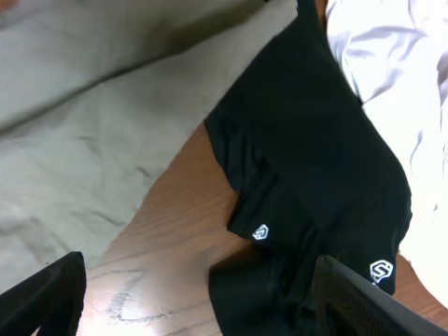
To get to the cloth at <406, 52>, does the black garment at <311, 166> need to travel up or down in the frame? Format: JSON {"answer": "up"}
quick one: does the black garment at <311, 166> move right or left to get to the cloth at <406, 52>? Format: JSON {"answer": "right"}
